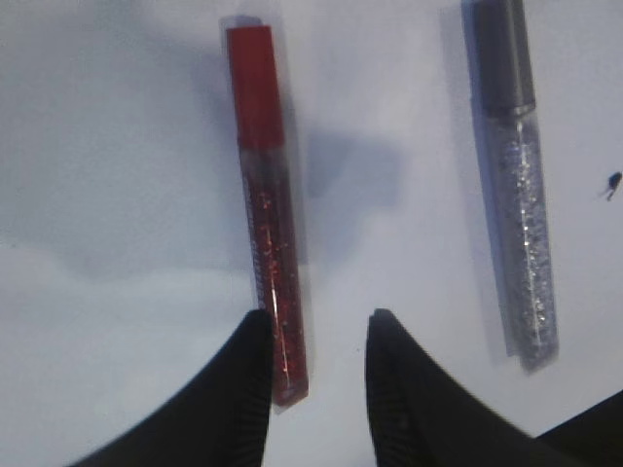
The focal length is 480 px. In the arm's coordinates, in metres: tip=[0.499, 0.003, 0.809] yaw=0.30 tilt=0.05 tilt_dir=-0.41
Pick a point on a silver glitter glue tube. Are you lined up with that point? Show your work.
Silver glitter glue tube: pixel (507, 89)
Spot straight below the gripper: (314, 261)
Error right in the image: about 0.053 m
Error up in the image: about 0.058 m
Image right, in the arm's axes = (cos(yaw), sin(yaw)) = (cos(0.30), sin(0.30)) = (0.955, 0.296)
Image up, in the arm's axes = (-sin(yaw), cos(yaw)) = (-0.296, 0.955)
Move = error right * image right + error up * image up = 0.053 * (0.955, 0.296) + 0.058 * (-0.296, 0.955) = (0.033, 0.071) m
Goal = tip + move = (0.499, 0.003) + (0.033, 0.071) = (0.532, 0.074) m
Distance to move = sqrt(0.033^2 + 0.071^2) = 0.078 m
Lined up (within 0.02 m)? 0.078 >= 0.02, so no
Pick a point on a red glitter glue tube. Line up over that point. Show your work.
Red glitter glue tube: pixel (249, 44)
Spot straight below the gripper: (314, 261)
Error right in the image: about -0.018 m
Error up in the image: about 0.070 m
Image right, in the arm's axes = (cos(yaw), sin(yaw)) = (cos(0.30), sin(0.30)) = (0.955, 0.296)
Image up, in the arm's axes = (-sin(yaw), cos(yaw)) = (-0.296, 0.955)
Move = error right * image right + error up * image up = -0.018 * (0.955, 0.296) + 0.070 * (-0.296, 0.955) = (-0.038, 0.062) m
Goal = tip + move = (0.499, 0.003) + (-0.038, 0.062) = (0.461, 0.065) m
Distance to move = sqrt((-0.038)^2 + 0.062^2) = 0.073 m
Already lined up (within 0.02 m)? 0.073 >= 0.02, so no
